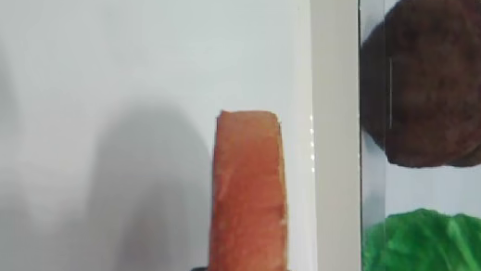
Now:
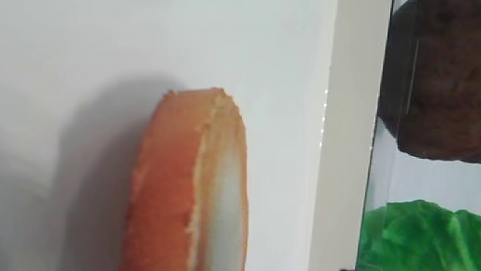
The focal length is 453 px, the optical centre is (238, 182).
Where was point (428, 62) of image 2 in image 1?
[402, 78]
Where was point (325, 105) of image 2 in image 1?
[311, 128]
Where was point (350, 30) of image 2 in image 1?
[324, 58]
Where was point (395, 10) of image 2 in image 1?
[362, 36]
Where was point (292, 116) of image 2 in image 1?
hidden
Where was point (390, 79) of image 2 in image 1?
[369, 98]
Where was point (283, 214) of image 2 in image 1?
hidden
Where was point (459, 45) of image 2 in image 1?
[425, 59]
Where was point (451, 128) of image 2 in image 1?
[430, 136]
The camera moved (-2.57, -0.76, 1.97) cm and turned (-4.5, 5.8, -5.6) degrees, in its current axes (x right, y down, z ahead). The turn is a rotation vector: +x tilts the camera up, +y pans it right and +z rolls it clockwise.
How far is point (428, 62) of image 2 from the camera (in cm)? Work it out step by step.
Match in image 1: (402, 78)
Lens distortion: small
Without the rotation = (402, 78) rotated by (4.5, -5.8, 5.6) degrees = (365, 58)
Shift in x = 365 - 428 = -63 px
Pixels from centre = 365 - 238 = 127 px
Depth = (focal length * move right - pixels from centre * move ahead) / shift = (453 * (-2.57) - 127 * 1.97) / (-63) = (-1164.21 - 250.19) / (-63) = -1414.4 / (-63) = 22.5 cm
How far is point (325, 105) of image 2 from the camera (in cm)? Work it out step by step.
Match in image 1: (311, 128)
Lens distortion: small
Without the rotation = (311, 128) rotated by (4.5, -5.8, 5.6) degrees = (272, 98)
Shift in x = 272 - 325 = -53 px
Pixels from centre = 272 - 238 = 34 px
Depth = (focal length * move right - pixels from centre * move ahead) / shift = (453 * (-2.57) - 34 * 1.97) / (-53) = (-1164.21 - 66.98) / (-53) = -1231.19 / (-53) = 23.2 cm
